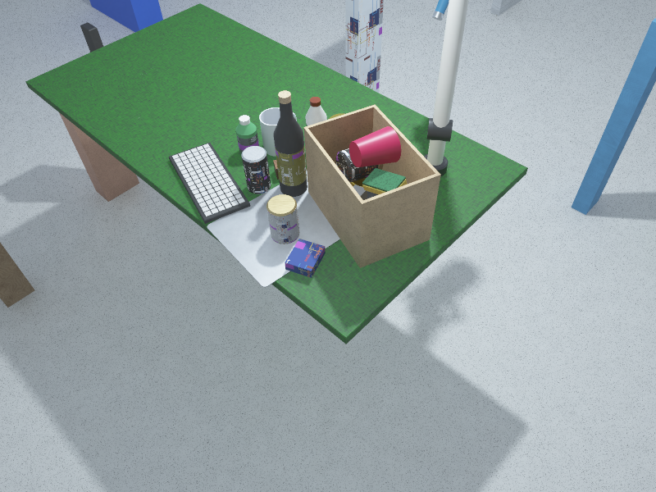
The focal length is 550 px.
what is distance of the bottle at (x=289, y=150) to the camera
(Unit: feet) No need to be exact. 5 feet
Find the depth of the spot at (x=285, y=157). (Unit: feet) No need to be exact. 5 feet
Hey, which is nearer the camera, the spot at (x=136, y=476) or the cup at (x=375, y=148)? the cup at (x=375, y=148)
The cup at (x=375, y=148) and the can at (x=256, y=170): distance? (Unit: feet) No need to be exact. 1 foot
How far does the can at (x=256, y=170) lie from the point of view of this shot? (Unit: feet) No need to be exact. 5 feet
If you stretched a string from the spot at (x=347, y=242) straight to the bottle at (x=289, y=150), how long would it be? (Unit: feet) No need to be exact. 1 foot
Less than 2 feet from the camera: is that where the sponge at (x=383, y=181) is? no
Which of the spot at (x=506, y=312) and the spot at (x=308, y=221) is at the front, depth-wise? the spot at (x=308, y=221)
